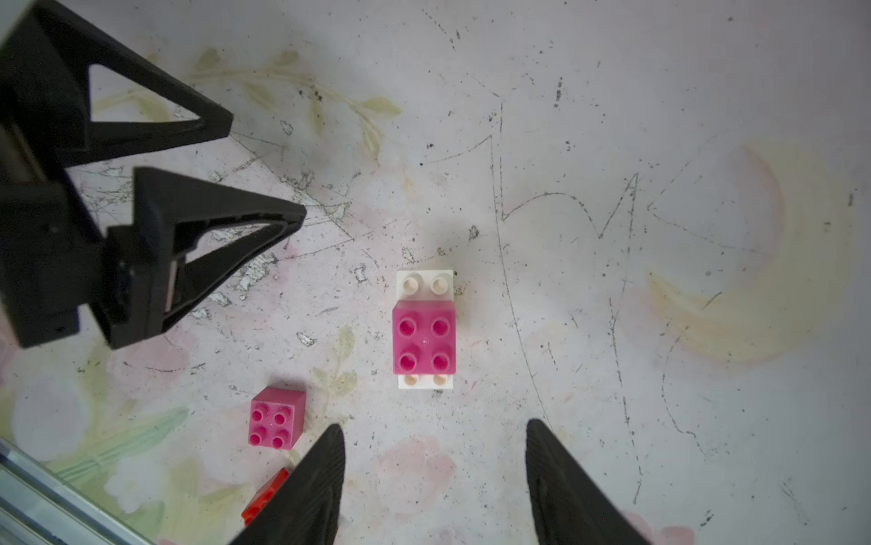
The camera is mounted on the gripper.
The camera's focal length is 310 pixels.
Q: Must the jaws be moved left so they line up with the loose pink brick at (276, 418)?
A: Yes
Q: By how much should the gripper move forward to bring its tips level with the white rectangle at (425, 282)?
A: 8.5 centimeters
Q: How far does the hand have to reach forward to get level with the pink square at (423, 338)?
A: 5.6 centimeters
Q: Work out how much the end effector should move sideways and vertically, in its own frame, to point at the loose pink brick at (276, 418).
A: Left: 11.0 centimeters, down: 9.6 centimeters
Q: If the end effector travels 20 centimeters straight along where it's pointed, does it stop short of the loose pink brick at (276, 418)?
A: No
